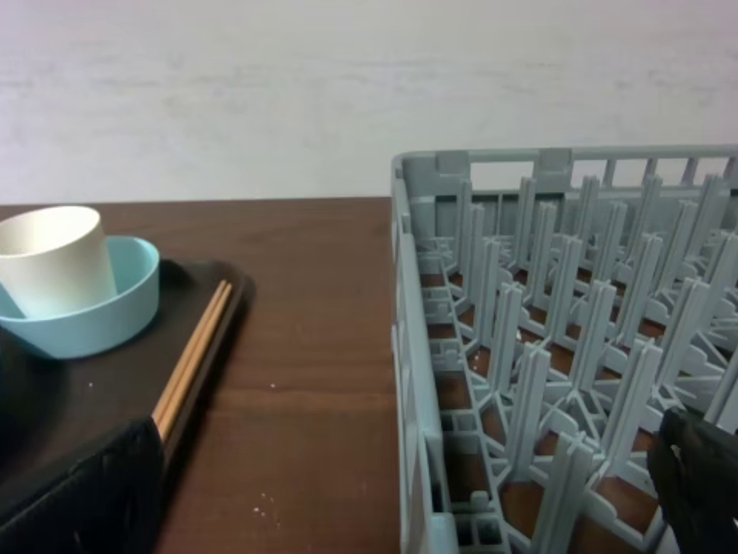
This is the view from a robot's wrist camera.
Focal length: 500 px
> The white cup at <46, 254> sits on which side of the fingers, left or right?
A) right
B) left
B
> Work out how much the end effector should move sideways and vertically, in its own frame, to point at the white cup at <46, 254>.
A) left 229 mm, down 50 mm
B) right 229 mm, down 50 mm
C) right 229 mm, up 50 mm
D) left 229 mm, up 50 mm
A
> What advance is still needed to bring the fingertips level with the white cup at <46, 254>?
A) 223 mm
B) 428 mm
A
